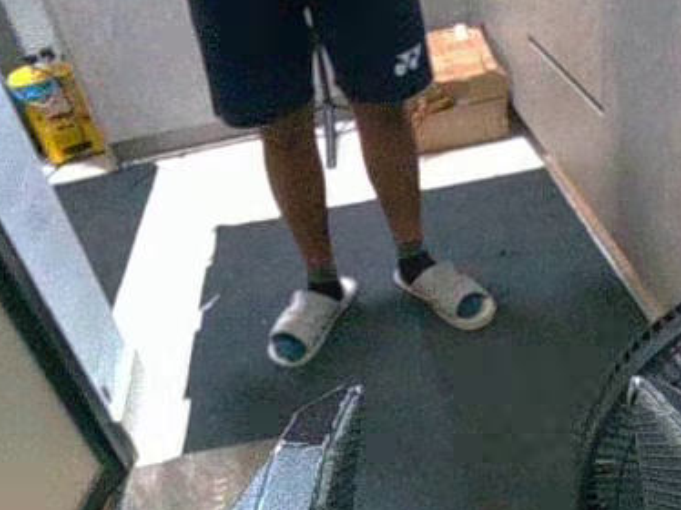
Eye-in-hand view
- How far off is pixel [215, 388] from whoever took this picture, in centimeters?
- It's about 126.2 cm away.
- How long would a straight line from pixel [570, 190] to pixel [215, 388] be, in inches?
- My estimate is 31.3 in.
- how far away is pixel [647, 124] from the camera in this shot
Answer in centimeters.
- I'd estimate 110.6 cm.
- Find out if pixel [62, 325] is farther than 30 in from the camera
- Yes
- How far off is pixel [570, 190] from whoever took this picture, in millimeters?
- It's 1486 mm away.
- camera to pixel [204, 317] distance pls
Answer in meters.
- 1.425 m from the camera.
